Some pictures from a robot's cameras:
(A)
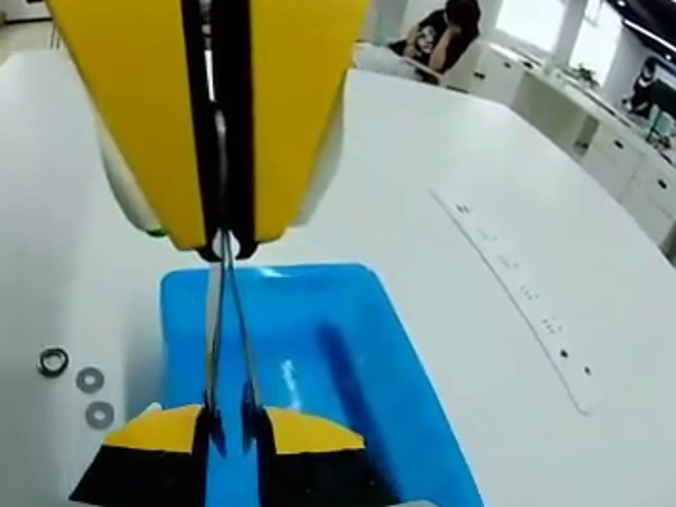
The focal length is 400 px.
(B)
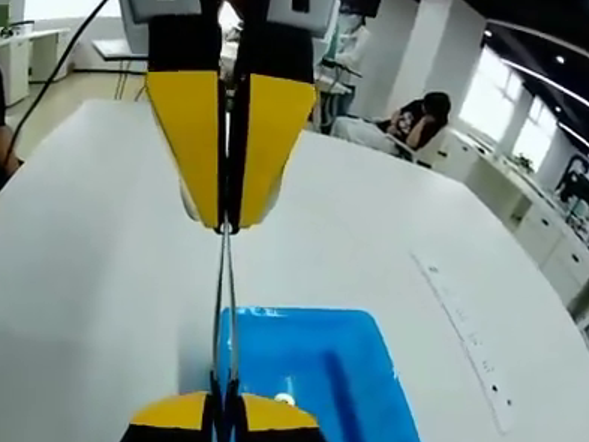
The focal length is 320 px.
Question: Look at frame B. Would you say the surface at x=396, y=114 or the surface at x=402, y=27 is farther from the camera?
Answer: The surface at x=402, y=27

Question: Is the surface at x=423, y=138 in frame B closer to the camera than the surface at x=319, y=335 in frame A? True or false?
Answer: False

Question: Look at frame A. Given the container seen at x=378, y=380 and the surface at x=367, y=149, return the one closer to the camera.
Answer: The container seen at x=378, y=380

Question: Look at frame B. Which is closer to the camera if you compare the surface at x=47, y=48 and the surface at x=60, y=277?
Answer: The surface at x=60, y=277

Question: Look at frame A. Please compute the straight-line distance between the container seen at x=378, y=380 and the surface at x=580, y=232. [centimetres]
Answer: 47.9 cm

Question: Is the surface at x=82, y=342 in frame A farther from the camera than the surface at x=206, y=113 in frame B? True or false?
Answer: True

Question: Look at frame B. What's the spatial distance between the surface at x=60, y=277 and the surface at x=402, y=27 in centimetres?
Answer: 495.7 cm

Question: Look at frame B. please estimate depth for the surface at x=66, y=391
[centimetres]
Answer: 14.5 cm

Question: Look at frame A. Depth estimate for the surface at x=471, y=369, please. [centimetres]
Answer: 27.7 cm

